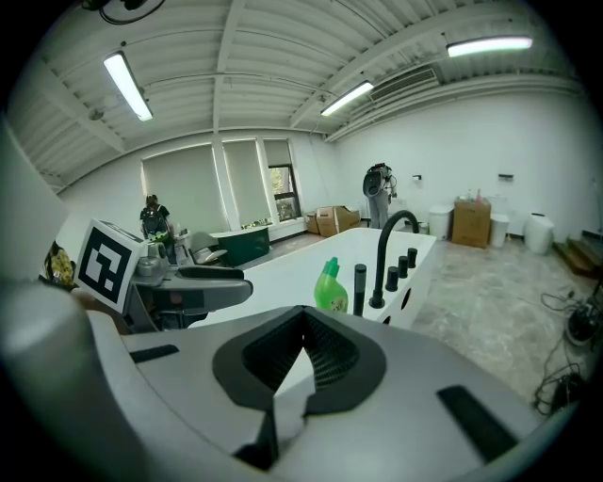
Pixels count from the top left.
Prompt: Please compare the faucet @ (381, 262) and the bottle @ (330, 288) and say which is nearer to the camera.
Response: That would be the bottle.

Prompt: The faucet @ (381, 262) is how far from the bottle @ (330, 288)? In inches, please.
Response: Somewhere around 7.7 in.

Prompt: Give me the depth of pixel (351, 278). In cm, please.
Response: Roughly 124.0 cm.

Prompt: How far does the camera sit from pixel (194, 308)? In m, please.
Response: Around 0.107 m.

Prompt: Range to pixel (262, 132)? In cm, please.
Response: It's about 276.8 cm away.

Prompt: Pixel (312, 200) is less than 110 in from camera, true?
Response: no

